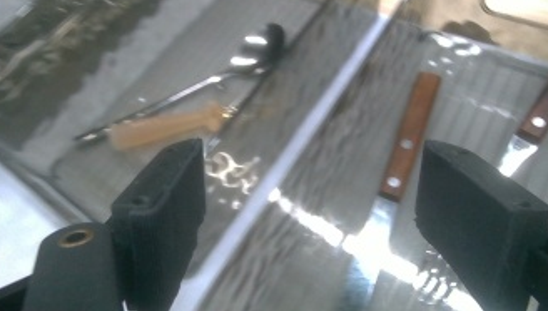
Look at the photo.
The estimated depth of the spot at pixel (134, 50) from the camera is 32.3 cm.
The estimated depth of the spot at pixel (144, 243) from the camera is 6.7 cm.
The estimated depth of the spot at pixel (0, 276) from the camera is 24.8 cm.
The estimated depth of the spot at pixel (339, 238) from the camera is 22.1 cm.
